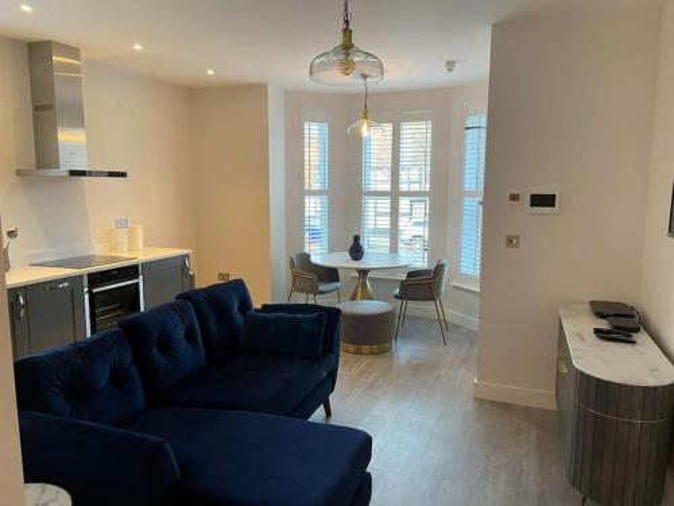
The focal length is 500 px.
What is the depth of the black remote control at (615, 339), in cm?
279.4
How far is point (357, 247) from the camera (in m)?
5.422
